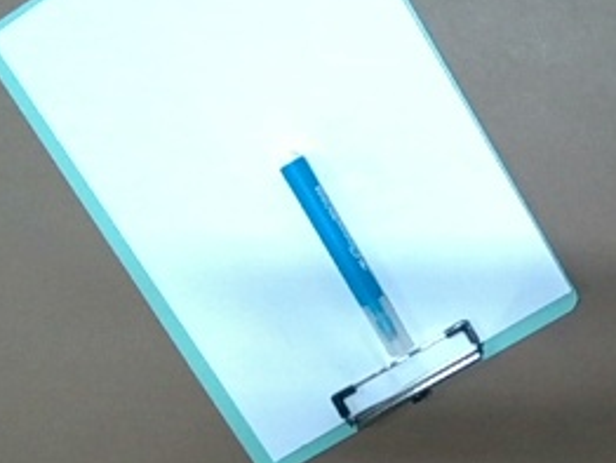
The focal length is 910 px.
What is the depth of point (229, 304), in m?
0.543
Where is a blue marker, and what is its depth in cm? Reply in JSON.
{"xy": [302, 179], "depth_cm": 51.2}
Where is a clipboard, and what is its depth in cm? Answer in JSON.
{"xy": [243, 38], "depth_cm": 51.1}
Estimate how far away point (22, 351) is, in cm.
55.5
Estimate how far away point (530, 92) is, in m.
0.514
